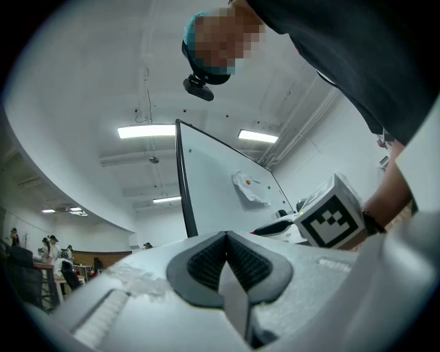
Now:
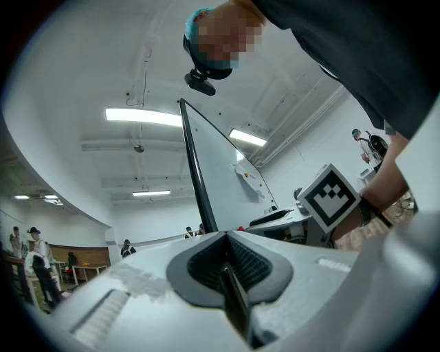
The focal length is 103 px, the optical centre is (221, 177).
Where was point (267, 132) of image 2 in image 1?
[278, 127]
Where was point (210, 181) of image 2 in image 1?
[197, 201]
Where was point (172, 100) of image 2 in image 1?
[178, 112]
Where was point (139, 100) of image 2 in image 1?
[146, 116]
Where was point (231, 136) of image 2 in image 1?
[240, 137]
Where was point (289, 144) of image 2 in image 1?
[303, 137]
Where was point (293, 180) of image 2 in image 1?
[309, 175]
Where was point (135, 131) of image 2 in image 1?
[149, 144]
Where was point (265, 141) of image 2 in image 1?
[276, 138]
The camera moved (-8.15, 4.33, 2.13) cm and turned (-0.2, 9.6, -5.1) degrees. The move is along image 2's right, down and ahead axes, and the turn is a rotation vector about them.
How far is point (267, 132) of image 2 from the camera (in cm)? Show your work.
Same point in image 1: (278, 127)
Lens distortion: too large to triangulate
Depth by eye ≈ 344.7 cm
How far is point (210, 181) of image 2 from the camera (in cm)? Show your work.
Same point in image 1: (197, 201)
Lens distortion: small
Corrected for the turn = (197, 201) rotated by (0.2, -9.6, 5.1) degrees = (176, 199)
Disparity in x = 176 - 210 = -34 px
Pixels from centre = 176 - 221 = -45 px
Depth = (focal length · move right - pixels from centre · move ahead) / disparity = (103 · (-8.15) - (-45) · 2.13) / (-34) = (-839.45 - (-95.85)) / (-34) = -743.6 / (-34) = 21.9 cm
